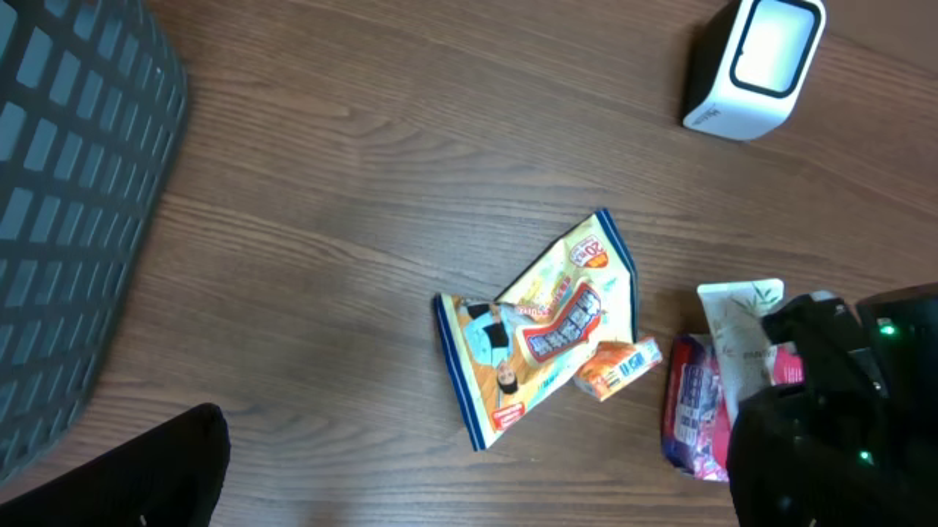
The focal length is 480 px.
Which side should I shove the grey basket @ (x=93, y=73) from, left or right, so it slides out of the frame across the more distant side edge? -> Left
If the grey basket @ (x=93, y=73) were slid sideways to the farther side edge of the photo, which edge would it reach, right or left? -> Right
